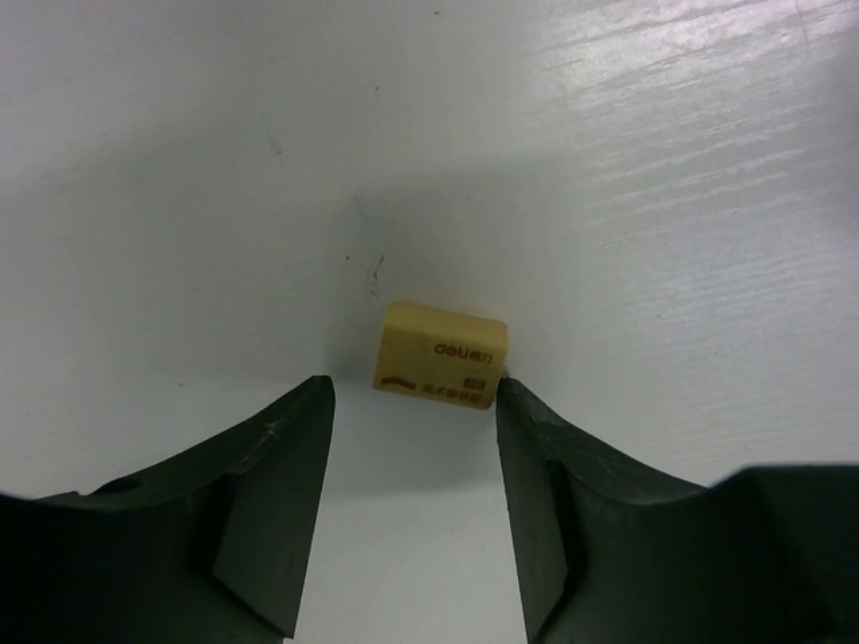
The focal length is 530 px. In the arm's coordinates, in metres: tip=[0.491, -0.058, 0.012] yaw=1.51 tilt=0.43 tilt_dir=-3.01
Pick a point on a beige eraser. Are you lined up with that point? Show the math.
Beige eraser: pixel (443, 356)
Where the gripper would land: (412, 386)
Offset right in the image ≈ 0.010 m
Offset up in the image ≈ 0.016 m
Image right, in the arm's axes = (cos(yaw), sin(yaw)) = (cos(1.51), sin(1.51)) = (0.061, 0.998)
Image up, in the arm's axes = (-sin(yaw), cos(yaw)) = (-0.998, 0.061)
Move = offset right · image right + offset up · image up = 0.010 · (0.061, 0.998) + 0.016 · (-0.998, 0.061) = (-0.015, 0.011) m
Goal = tip + move = (0.491, -0.058) + (-0.015, 0.011) = (0.476, -0.047) m
Length of the move = √((-0.015)² + 0.011²) = 0.019 m
Lined up (within 0.02 m)? 0.019 < 0.02, so yes
